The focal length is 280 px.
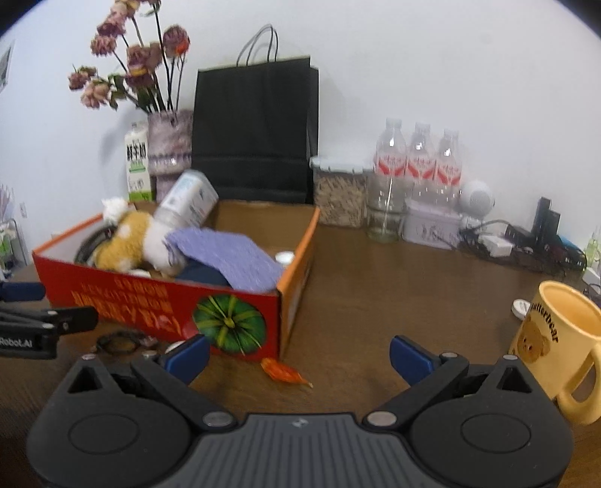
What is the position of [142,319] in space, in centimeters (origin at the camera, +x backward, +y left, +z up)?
(-21.7, 14.1, -4.3)

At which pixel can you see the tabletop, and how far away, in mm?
(375,300), 308 mm

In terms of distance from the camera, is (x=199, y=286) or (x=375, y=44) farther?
(x=375, y=44)

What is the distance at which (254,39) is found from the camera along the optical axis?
0.476 m

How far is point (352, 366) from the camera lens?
0.719ft

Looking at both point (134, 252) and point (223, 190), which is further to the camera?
point (223, 190)

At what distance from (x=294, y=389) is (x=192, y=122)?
58.2cm

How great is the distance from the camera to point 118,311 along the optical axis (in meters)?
0.220

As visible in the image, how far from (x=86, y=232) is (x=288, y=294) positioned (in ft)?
1.085

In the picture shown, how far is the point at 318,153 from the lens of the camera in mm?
579

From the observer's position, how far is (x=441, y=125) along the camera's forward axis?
48.5 cm

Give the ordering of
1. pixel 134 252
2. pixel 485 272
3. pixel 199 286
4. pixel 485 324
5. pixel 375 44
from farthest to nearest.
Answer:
pixel 375 44 > pixel 485 272 > pixel 134 252 > pixel 485 324 > pixel 199 286

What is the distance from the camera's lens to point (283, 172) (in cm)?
50.0

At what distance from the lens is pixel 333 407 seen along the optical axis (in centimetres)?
18.2

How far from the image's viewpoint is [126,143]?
0.550m

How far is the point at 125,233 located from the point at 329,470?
34.9 centimetres

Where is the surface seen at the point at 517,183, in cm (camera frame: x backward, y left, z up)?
(-48.7, -50.7, 20.6)

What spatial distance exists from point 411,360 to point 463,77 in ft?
2.062
